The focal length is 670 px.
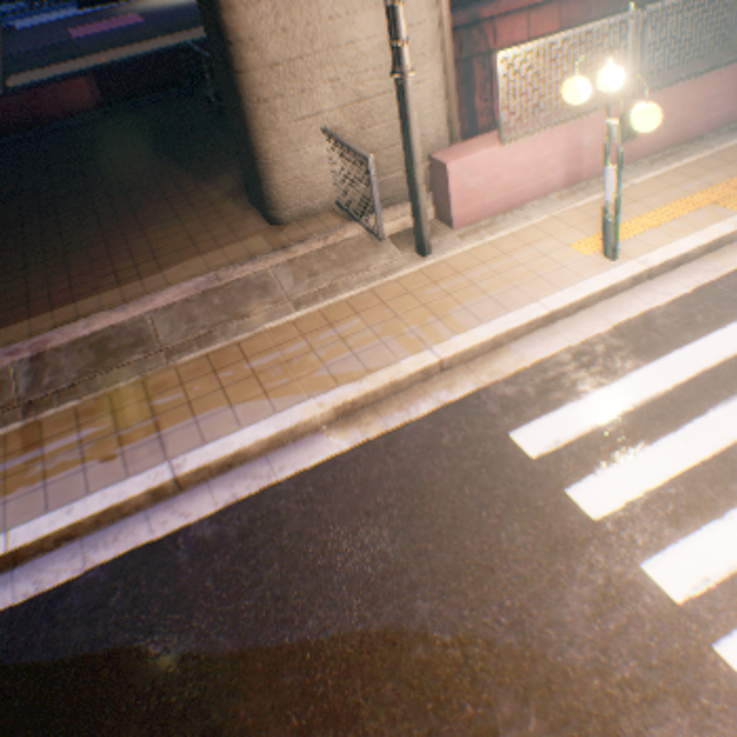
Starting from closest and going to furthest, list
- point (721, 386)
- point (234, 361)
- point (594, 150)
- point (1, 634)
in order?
point (1, 634), point (721, 386), point (234, 361), point (594, 150)

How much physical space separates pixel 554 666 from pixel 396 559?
1.33m

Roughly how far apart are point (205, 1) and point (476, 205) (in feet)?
14.6

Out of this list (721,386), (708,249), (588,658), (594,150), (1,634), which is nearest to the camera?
(588,658)

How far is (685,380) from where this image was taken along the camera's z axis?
665 cm

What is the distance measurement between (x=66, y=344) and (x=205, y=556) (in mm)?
3467

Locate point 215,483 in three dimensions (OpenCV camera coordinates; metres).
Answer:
(-1.43, 1.02, 6.45)

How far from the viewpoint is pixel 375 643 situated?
5144 mm

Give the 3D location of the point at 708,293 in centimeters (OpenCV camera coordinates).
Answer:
(372, -87, 758)

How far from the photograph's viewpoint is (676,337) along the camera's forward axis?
712 centimetres

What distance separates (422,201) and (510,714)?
17.7 ft

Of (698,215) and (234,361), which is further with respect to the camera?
(698,215)

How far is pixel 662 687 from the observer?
470 centimetres

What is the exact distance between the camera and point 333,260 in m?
8.56

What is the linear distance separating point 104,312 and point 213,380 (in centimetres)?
203

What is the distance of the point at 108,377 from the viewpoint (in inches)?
297

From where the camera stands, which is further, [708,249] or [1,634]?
[708,249]

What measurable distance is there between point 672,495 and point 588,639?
56.9 inches

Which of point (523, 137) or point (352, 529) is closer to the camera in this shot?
point (352, 529)

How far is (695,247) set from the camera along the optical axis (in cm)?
795

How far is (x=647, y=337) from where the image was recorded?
7.18m

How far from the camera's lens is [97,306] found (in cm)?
848

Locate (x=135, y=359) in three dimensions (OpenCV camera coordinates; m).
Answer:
(-2.68, -0.14, 7.68)
